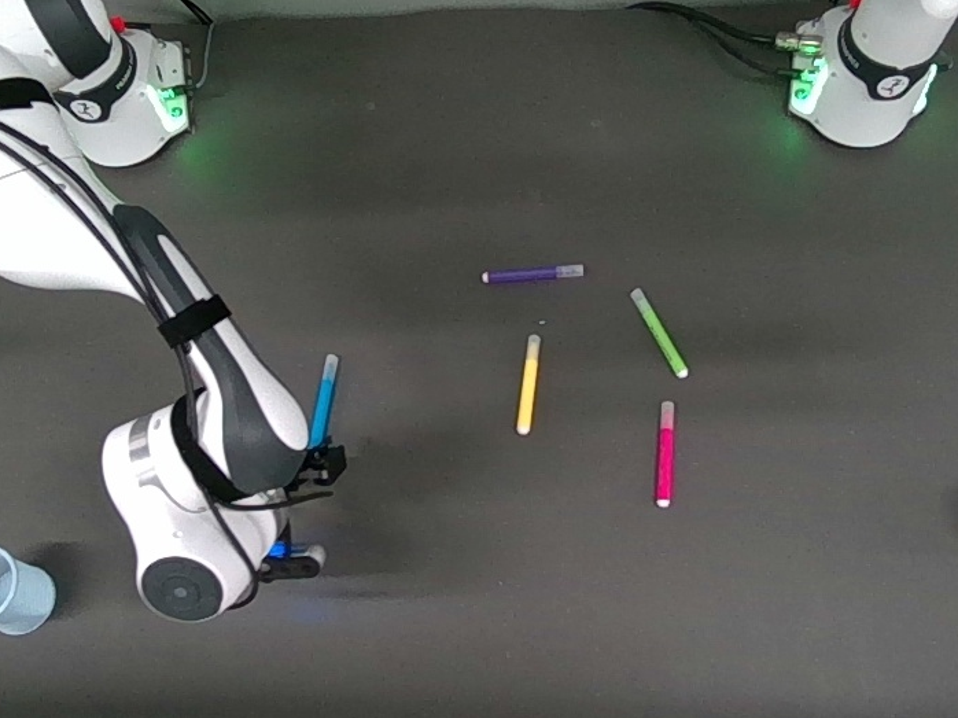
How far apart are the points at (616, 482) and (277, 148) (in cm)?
66.9
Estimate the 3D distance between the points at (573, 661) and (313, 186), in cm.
72.3
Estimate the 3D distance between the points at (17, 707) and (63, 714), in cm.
5.5
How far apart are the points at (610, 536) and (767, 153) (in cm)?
58.5
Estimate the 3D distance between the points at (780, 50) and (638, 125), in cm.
23.9
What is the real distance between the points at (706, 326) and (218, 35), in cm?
83.7
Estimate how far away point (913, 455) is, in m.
1.072
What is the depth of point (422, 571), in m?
1.050
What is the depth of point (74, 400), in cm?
114.2
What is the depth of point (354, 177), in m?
1.243
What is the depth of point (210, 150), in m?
1.270
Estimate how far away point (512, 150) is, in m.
1.239
